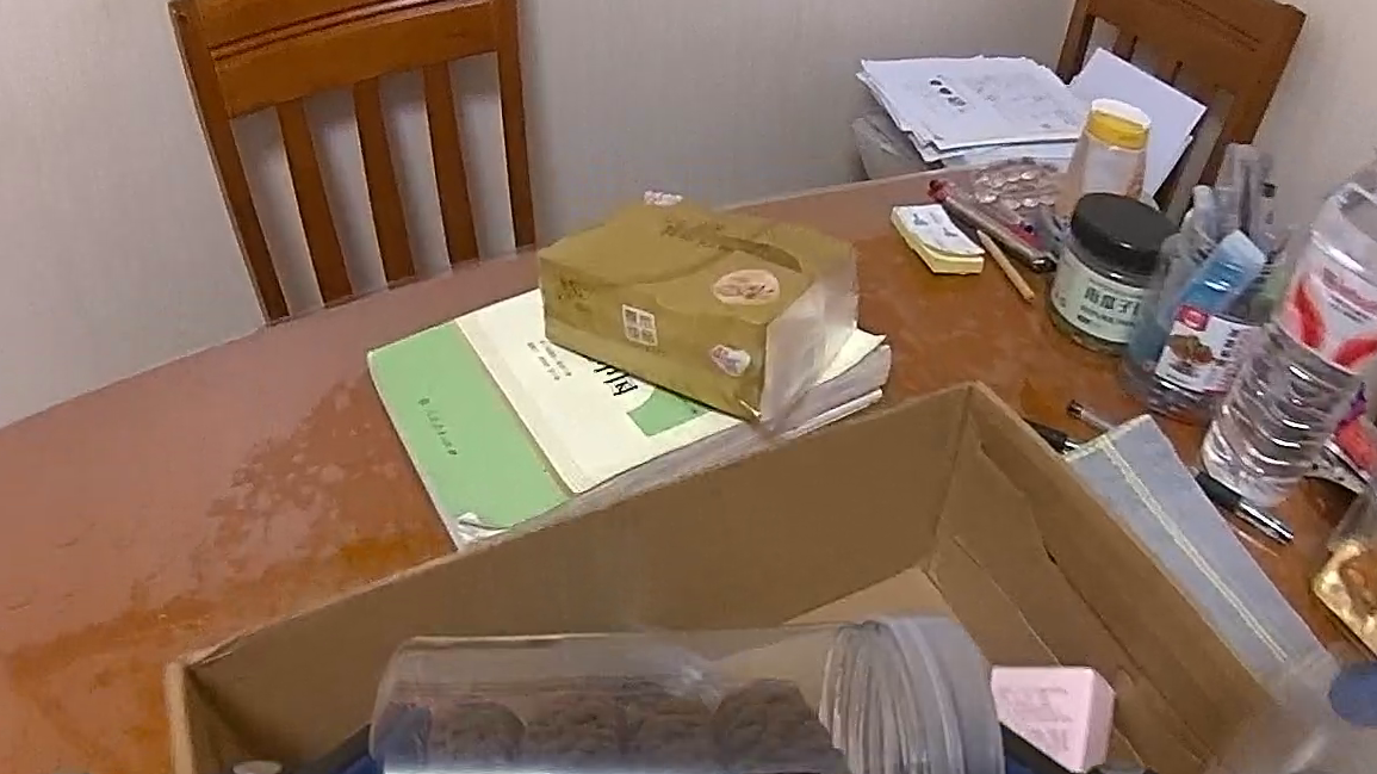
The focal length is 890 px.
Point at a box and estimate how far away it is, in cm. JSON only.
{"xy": [725, 311], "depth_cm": 34.3}
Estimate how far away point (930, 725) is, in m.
0.11
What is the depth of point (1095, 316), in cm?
43.5
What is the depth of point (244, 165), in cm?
78.4
